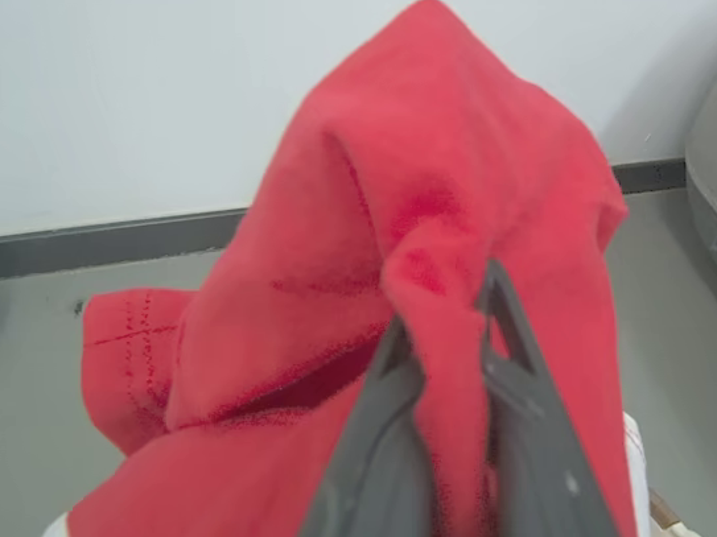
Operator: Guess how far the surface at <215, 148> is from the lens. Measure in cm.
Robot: 59 cm
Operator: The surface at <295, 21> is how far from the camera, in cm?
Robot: 51 cm
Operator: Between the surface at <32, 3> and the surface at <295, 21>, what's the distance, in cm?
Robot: 18 cm
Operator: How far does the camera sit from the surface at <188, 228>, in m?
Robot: 0.65 m
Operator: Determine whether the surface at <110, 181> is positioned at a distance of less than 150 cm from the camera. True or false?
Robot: True
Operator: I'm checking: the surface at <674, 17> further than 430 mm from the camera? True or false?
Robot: True
